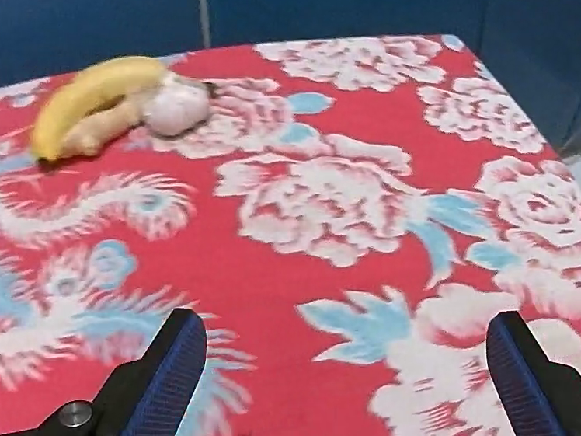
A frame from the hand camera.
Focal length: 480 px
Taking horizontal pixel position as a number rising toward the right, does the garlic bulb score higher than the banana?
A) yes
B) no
A) yes
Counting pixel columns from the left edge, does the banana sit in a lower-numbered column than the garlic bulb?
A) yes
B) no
A) yes
